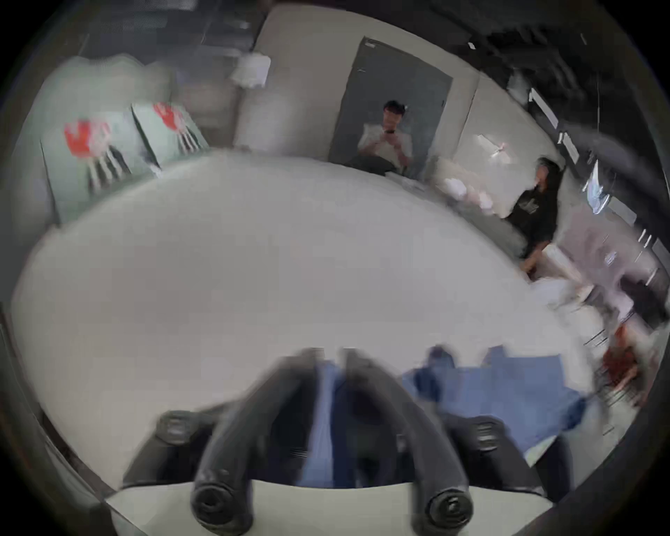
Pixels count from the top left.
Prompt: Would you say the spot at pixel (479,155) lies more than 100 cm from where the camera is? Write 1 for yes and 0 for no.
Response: 1

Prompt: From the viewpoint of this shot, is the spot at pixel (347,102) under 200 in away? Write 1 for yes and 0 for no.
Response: 1

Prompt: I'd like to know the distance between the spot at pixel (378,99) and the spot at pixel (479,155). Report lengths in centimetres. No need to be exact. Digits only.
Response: 192

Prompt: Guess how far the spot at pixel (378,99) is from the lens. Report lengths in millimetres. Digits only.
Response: 2017

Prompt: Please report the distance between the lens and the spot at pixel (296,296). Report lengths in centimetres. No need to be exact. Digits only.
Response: 24

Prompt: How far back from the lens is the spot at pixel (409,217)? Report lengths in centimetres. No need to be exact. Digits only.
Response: 61

